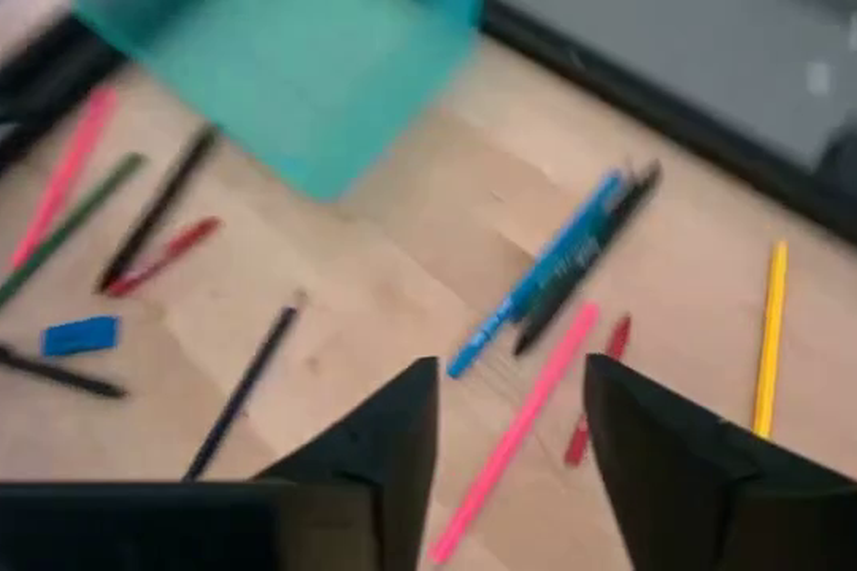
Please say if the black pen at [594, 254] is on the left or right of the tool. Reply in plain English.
It's right for the black pen at [594, 254].
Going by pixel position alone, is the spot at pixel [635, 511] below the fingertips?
Yes.
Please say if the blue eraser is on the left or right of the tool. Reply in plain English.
It's left for the blue eraser.
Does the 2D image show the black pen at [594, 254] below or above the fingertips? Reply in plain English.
The black pen at [594, 254] appears above the fingertips in the 2D image.
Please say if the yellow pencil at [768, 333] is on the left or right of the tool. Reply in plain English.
It's right for the yellow pencil at [768, 333].
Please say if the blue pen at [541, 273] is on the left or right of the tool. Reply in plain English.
It's right for the blue pen at [541, 273].
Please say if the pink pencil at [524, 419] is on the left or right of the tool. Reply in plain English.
It's right for the pink pencil at [524, 419].
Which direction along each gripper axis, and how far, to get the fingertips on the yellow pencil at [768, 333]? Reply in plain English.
Move 154 mm to the right, 63 mm down and 152 mm forward.
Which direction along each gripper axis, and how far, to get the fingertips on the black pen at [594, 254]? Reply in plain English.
Measured from the fingertips in the tool frame, the black pen at [594, 254] lies 67 mm to the right, 32 mm down and 196 mm forward.
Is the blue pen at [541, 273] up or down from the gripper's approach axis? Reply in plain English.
For pointing at the blue pen at [541, 273], the required vertical shift in the end effector's frame is down.
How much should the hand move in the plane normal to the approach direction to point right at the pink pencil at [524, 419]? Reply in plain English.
In the tool frame, pointing the fingers straight at the pink pencil at [524, 419] calls for a shift of 24 mm to the right and 111 mm down.
